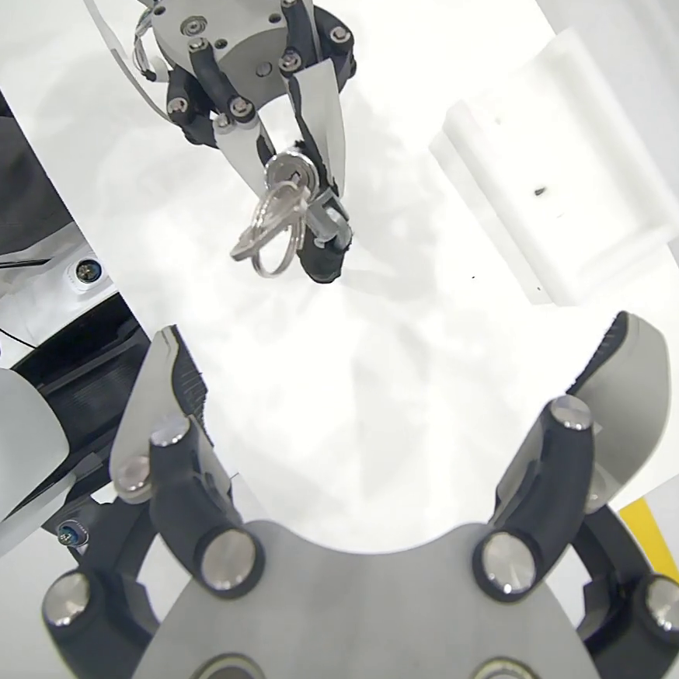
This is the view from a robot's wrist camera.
From where this photo was taken, how far away is the white tray at (583, 168), in cm? Just the number.
41.8
What's the actual width across the white tray at (583, 168), in cm? Just the number.
19.9
In three-dimensional space, how far apart are the bench at (443, 28) and the white tray at (583, 168), in cm? Just the number.
22.9
